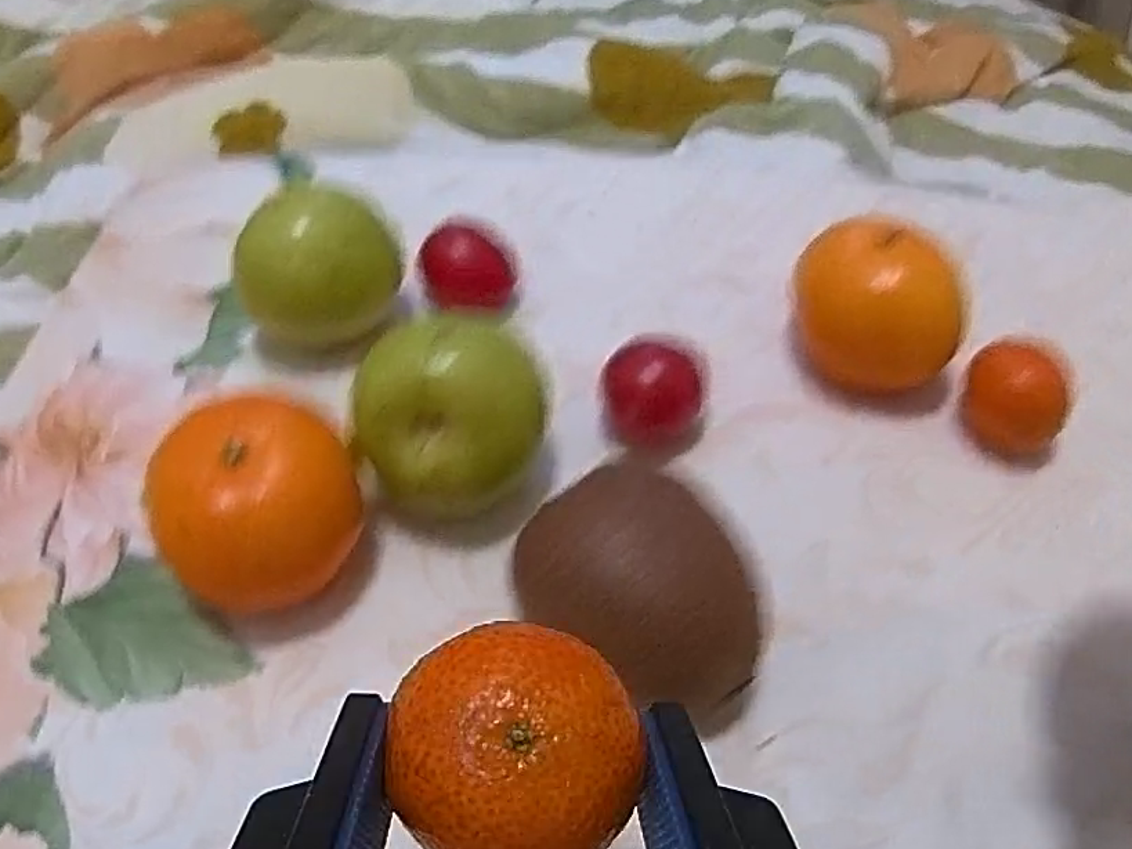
Q1. With y measured downward from the top of the image, whose center has the lower y number, the small orange mandarin at <512, 734> or the apple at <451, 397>?
A1. the apple

Q2. To stretch a string straight from the camera to one object, which needs the longer string, the small orange mandarin at <512, 734> or the apple?
A2. the apple

